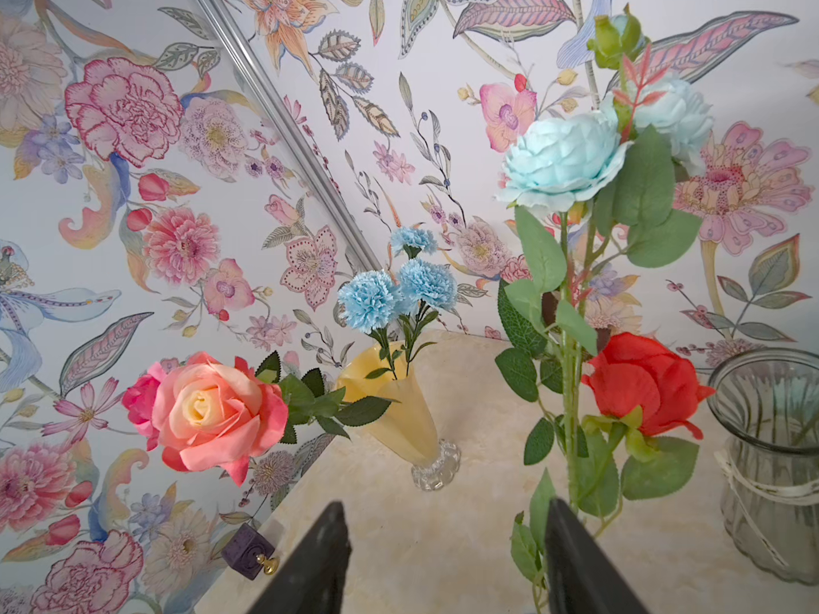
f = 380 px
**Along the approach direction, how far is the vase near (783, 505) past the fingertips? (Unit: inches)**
6.4 in

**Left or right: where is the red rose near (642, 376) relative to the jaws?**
right

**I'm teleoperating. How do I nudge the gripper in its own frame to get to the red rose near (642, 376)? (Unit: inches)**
4.9 in right, 2.2 in down, 5.5 in forward

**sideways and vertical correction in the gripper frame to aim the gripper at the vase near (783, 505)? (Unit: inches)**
11.3 in right, 7.8 in down

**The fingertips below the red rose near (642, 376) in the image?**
yes

